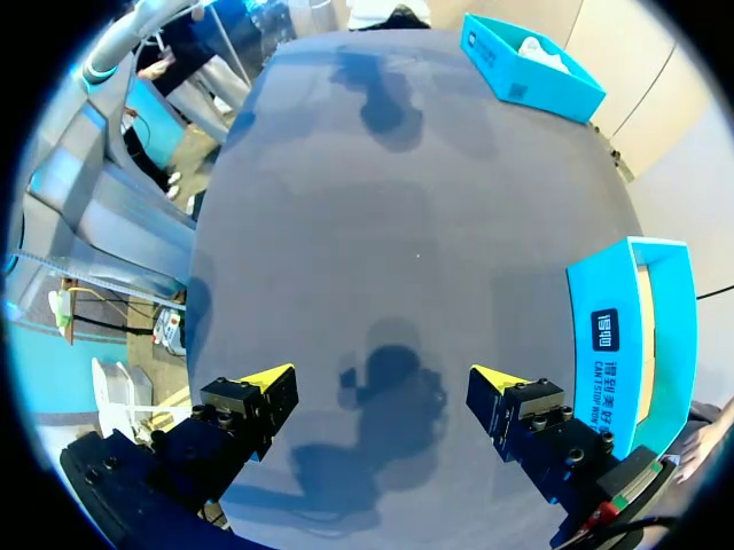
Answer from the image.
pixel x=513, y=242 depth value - 31.9 centimeters.
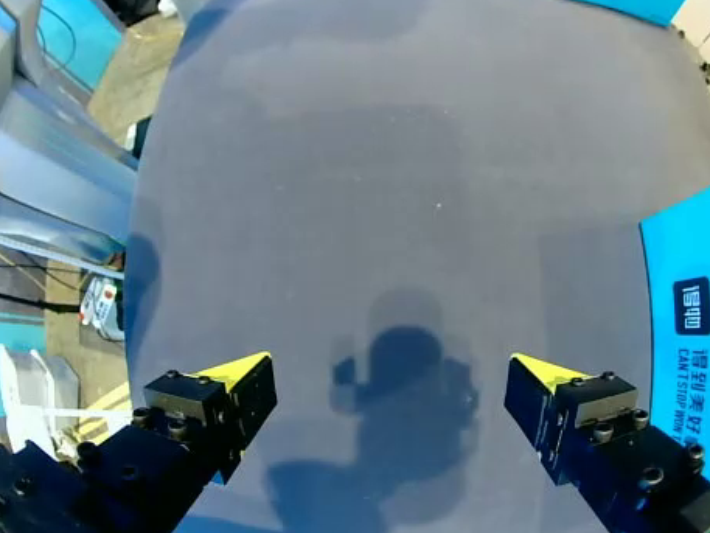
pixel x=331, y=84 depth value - 35.0 centimeters.
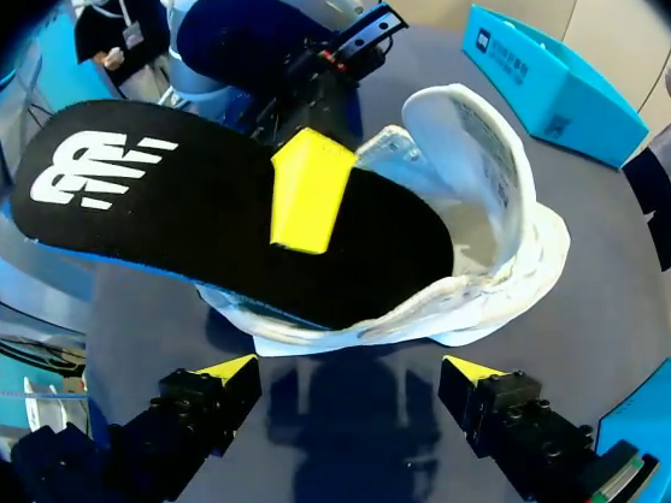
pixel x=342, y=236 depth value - 10.1 centimeters.
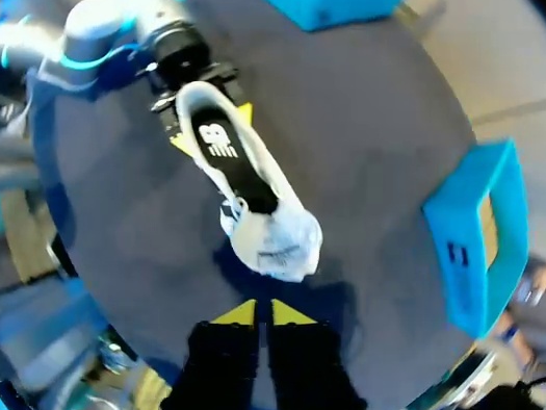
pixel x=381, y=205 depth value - 35.3 centimeters.
